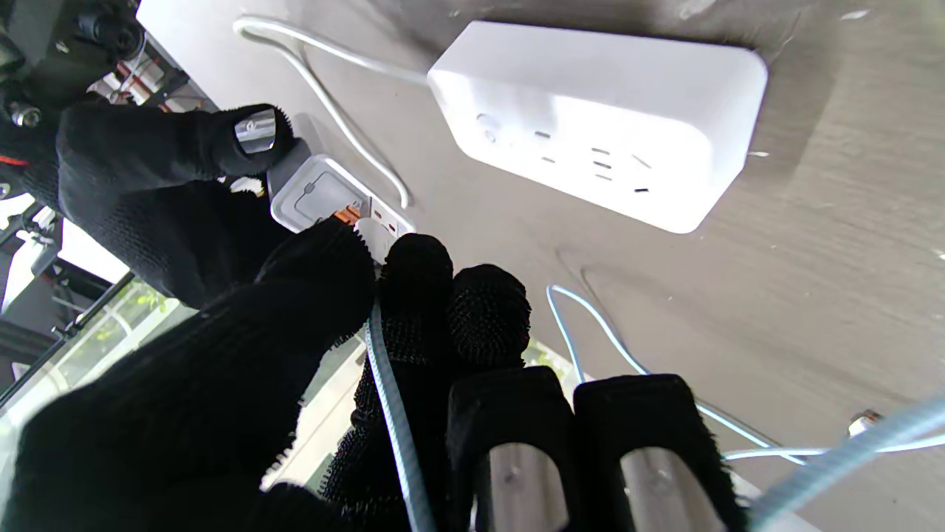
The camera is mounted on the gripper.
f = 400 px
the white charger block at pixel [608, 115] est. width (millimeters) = 53
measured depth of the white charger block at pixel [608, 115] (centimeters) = 11
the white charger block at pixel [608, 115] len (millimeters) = 112
